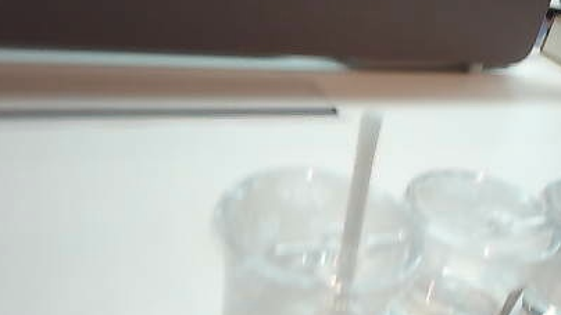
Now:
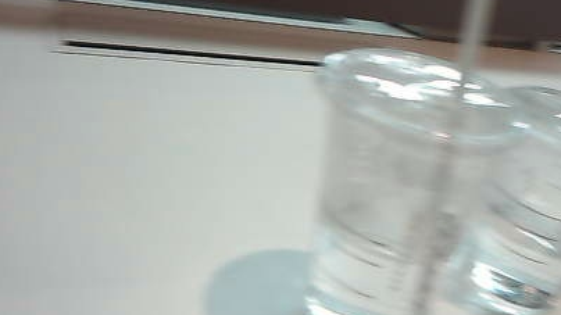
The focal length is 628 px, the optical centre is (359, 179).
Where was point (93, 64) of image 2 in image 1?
[11, 137]
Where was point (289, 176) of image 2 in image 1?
[214, 254]
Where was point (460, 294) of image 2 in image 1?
out of view
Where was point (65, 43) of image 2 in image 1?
out of view
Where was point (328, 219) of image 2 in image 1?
out of view
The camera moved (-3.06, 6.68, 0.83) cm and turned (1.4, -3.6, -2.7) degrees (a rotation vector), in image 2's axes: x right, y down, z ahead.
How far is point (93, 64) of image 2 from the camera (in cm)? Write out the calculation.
Match in image 1: (11, 137)
Lens distortion: small
With the camera's turn undone = (11, 137) rotated by (-1.4, 3.6, 2.7) degrees = (63, 139)
Shift in y = 139 - 64 = 75 px
Pixels from centre = 139 - 179 = -40 px
Depth = (focal length * move down - pixels from centre * move ahead) / shift = (628 * 6.68 - (-40) * 0.83) / 75 = (4195.04 - (-33.2)) / 75 = 4228.24 / 75 = 56.4 cm
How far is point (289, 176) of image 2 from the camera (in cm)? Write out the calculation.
Match in image 1: (214, 254)
Lens distortion: small
With the camera's turn undone = (214, 254) rotated by (-1.4, 3.6, 2.7) degrees = (251, 263)
Shift in y = 263 - 176 = 87 px
Pixels from centre = 263 - 179 = 84 px
Depth = (focal length * move down - pixels from centre * move ahead) / shift = (628 * 6.68 - 84 * 0.83) / 87 = (4195.04 - 69.72) / 87 = 4125.32 / 87 = 47.4 cm
